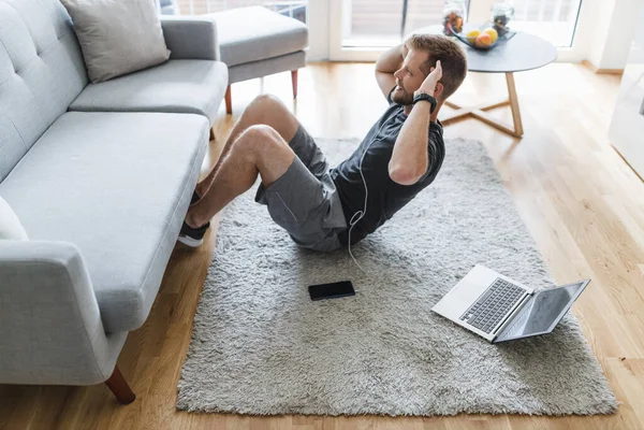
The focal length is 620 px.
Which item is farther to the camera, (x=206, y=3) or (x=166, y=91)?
(x=206, y=3)

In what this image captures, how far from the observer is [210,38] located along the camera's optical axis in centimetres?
305

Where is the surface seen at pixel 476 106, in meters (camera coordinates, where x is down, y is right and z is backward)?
(-0.63, 0.91, -3.62)

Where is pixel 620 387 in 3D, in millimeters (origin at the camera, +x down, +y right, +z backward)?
(531, 921, -1896)

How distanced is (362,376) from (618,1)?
3.31 m

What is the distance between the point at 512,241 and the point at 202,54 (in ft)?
5.71

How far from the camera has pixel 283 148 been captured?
7.04 feet

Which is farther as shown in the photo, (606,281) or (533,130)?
(533,130)

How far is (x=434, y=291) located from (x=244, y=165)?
2.71ft

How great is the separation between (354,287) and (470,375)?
0.54 metres

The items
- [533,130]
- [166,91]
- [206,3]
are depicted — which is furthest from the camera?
[206,3]

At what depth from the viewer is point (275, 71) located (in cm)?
353

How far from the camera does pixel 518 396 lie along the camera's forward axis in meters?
1.85

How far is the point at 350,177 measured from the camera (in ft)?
7.47

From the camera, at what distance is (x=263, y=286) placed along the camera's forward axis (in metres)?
2.26

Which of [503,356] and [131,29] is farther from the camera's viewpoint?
[131,29]

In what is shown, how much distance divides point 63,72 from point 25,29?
240 mm

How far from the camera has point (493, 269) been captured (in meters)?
2.37

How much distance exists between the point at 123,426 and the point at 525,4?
397cm

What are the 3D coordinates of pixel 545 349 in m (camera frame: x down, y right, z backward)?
(0.44, 0.73, -2.02)

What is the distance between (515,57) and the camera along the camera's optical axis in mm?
3127

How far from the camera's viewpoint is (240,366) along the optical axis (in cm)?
194

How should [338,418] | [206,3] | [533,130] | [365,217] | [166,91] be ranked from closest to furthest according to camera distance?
[338,418], [365,217], [166,91], [533,130], [206,3]
